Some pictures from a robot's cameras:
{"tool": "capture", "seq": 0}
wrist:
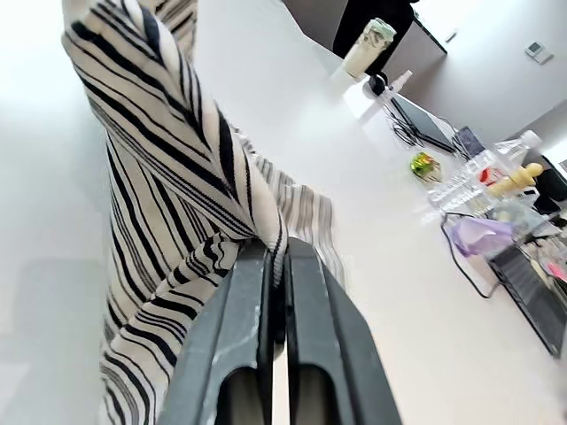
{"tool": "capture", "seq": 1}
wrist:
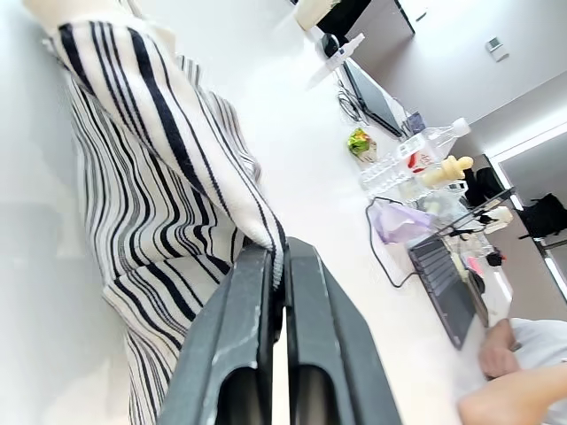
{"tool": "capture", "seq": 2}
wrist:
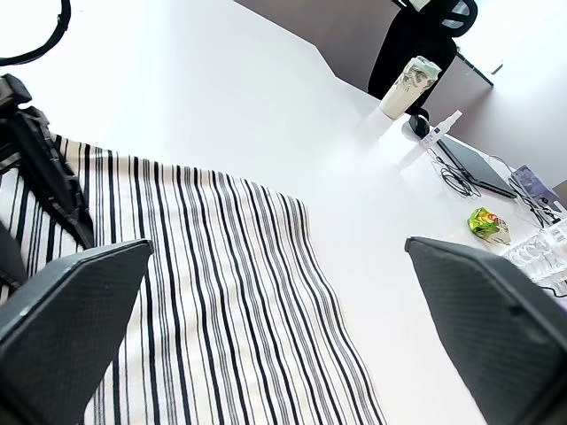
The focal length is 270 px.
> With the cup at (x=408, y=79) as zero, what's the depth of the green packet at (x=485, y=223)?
-7 inches.
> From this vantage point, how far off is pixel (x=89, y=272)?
3 inches.
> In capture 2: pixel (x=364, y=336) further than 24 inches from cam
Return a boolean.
False
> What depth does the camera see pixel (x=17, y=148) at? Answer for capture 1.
8 inches.
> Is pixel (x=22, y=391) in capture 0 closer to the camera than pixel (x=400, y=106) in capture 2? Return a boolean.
True
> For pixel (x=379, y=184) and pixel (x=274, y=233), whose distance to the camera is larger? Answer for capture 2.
Pixel (x=379, y=184).
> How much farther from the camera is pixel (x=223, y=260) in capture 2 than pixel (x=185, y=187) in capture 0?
6 inches.
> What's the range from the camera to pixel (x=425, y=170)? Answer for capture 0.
28 inches.
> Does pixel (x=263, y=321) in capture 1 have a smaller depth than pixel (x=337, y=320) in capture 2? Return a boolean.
True
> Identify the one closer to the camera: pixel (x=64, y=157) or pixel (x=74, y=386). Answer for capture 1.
Pixel (x=74, y=386).
